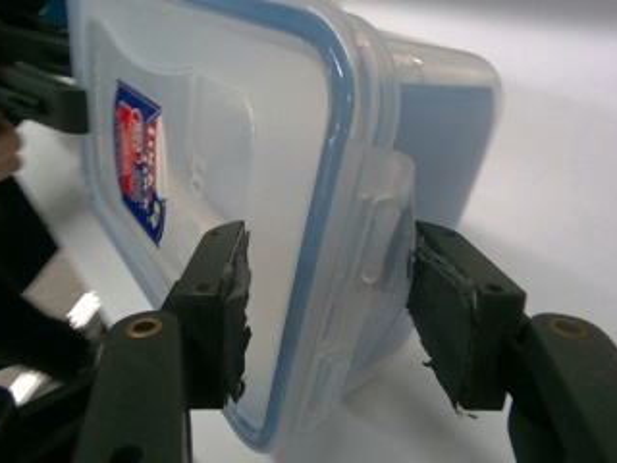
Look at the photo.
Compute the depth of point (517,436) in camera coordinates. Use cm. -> 7.2 cm.
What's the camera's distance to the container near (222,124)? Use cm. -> 12.9 cm.
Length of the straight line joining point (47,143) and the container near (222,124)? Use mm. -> 357 mm.
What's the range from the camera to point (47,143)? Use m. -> 0.398 m.
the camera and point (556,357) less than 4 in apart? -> Yes.
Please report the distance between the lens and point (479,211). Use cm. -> 17.9 cm.
